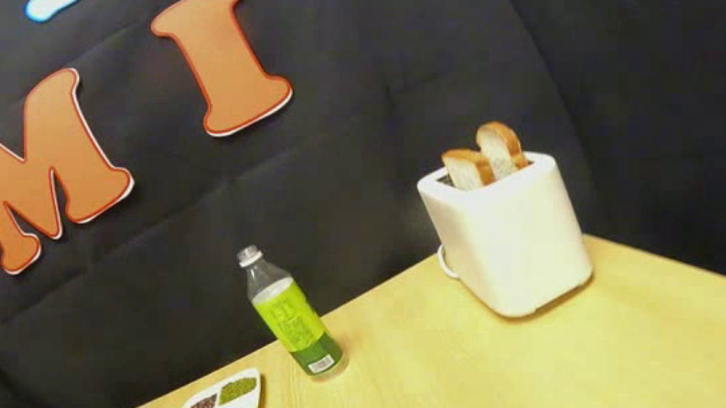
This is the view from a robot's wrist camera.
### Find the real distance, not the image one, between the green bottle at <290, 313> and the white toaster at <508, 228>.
277 millimetres.

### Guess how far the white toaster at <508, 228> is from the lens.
388 millimetres.

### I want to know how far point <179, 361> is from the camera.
730 millimetres.

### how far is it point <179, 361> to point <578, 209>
884 millimetres.

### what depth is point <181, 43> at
679 millimetres.

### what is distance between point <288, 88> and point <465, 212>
468 millimetres.

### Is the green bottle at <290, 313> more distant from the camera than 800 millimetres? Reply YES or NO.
NO.

